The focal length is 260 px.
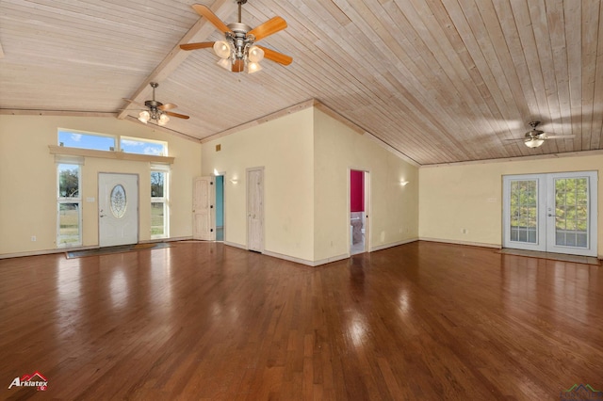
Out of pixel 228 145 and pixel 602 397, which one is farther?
pixel 228 145

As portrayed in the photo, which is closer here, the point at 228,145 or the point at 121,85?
the point at 121,85

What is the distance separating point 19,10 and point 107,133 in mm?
4453

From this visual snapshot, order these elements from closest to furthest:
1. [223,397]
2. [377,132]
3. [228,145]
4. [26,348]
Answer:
1. [223,397]
2. [26,348]
3. [377,132]
4. [228,145]

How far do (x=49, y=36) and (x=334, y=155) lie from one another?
4675 millimetres

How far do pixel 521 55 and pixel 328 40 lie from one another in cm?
225

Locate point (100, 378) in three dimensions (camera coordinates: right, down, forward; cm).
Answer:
(-147, 130, 193)

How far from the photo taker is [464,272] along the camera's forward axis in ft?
15.5

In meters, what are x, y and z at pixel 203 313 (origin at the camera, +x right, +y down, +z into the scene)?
(-1.12, 1.29, 3.01)

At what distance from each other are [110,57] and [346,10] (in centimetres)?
370

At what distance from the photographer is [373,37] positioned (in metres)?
3.08

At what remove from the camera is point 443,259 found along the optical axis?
5.77 metres

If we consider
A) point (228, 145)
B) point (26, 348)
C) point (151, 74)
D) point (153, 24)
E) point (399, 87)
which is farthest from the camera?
point (228, 145)

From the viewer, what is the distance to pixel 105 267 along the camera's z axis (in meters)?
4.95

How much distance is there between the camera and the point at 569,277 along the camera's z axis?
14.6 ft

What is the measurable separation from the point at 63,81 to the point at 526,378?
7.54m

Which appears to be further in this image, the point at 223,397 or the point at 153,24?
the point at 153,24

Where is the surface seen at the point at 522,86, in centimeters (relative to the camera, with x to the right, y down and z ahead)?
(306, -158, 366)

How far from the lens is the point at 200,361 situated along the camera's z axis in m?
2.12

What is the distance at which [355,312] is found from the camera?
10.0 ft

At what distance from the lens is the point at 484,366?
2.07m

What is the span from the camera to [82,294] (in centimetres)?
360

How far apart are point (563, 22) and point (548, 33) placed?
145 millimetres
